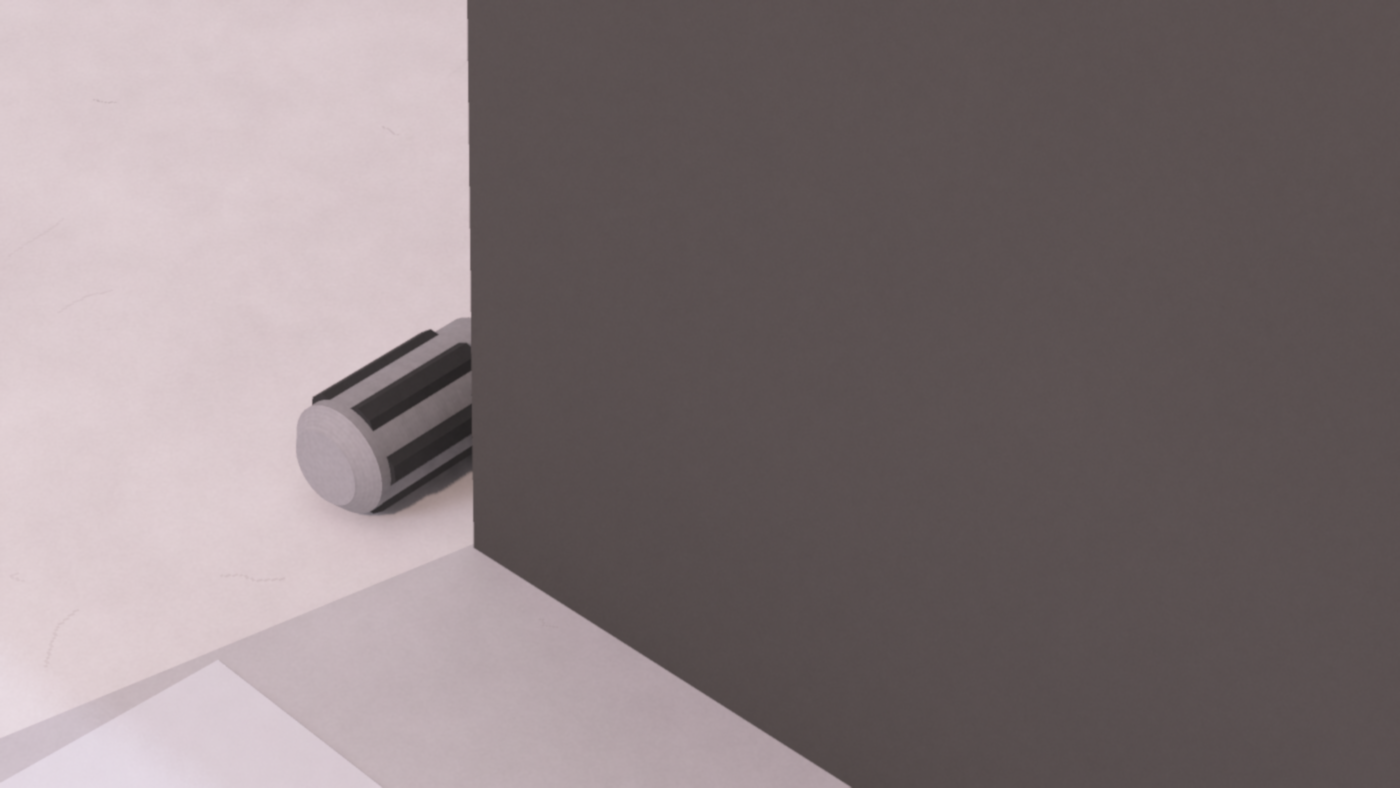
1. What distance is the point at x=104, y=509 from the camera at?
Approx. 17.9 in
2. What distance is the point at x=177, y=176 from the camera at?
Approx. 21.2 in
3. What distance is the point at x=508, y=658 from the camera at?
Approx. 16.7 in
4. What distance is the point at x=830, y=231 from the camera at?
Approx. 14.1 in
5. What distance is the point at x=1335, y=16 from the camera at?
Approx. 11.5 in
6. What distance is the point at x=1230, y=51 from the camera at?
Approx. 11.9 in
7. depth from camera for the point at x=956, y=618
Approx. 14.7 in
